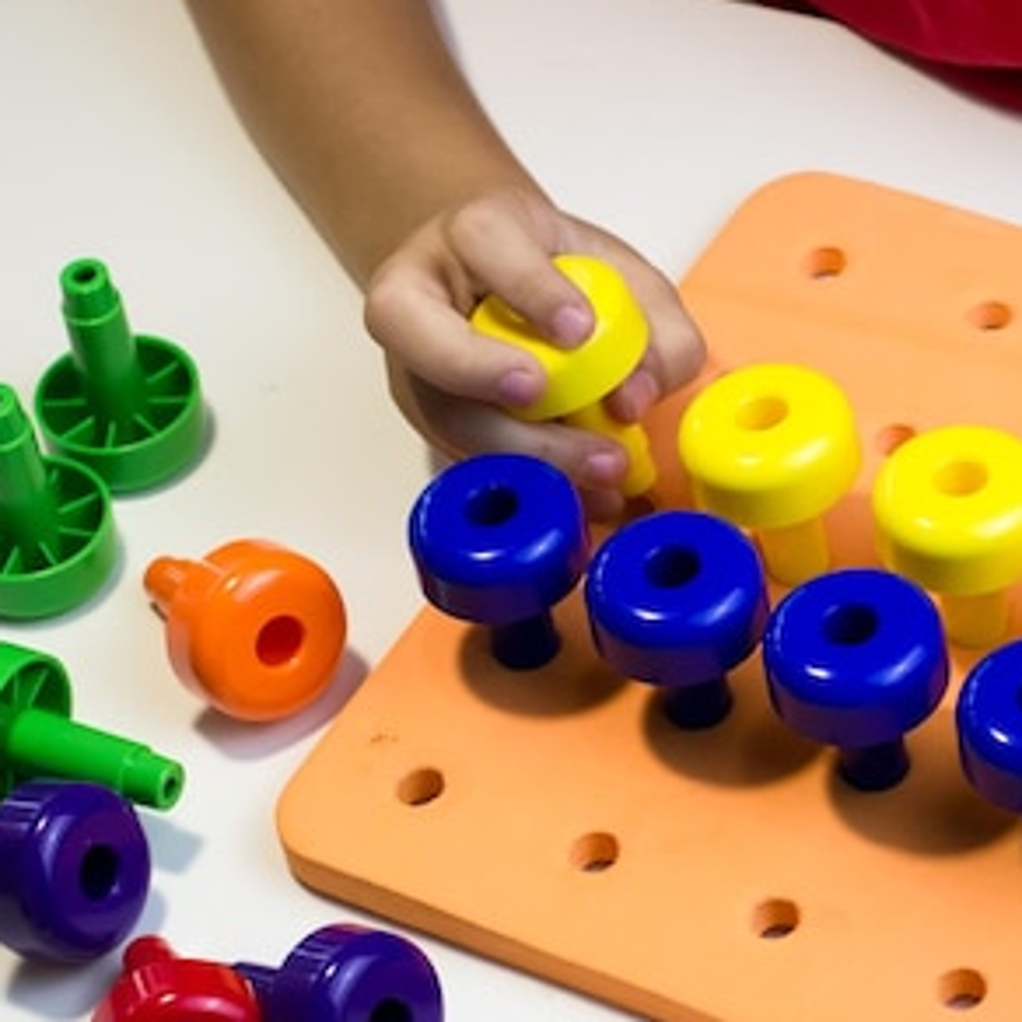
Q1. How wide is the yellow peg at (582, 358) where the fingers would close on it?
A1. 32 millimetres

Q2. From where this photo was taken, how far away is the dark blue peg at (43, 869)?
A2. 846 millimetres

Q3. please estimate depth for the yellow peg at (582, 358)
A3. 919 millimetres

